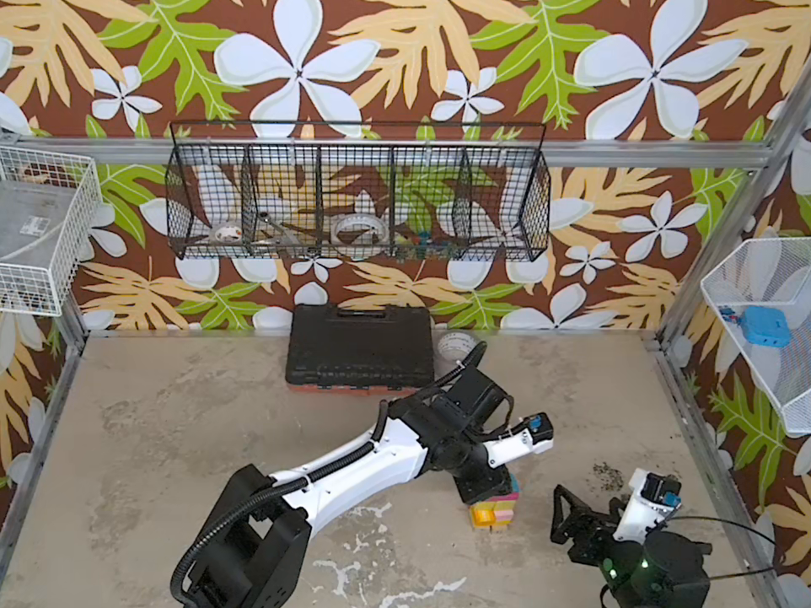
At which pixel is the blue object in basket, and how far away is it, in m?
(767, 326), 0.874 m
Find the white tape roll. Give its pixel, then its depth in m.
(356, 228), 1.008 m
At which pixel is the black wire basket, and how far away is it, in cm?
(251, 189), 98.8 cm
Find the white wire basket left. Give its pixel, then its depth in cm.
(8, 227), 87.7 cm
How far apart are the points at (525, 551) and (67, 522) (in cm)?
71.6
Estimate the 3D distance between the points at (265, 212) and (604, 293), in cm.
66.7
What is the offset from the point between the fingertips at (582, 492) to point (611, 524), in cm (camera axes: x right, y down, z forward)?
-0.5, 2.3, -10.1
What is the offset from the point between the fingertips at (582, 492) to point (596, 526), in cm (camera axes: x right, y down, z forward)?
-2.4, 2.6, -10.2
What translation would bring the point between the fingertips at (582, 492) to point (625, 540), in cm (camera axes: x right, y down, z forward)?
1.1, 4.3, -10.1
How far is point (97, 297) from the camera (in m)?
1.212
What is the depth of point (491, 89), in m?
0.890
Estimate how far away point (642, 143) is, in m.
0.957
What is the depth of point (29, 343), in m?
1.088
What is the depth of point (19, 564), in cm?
94.4
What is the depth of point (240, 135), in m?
0.941
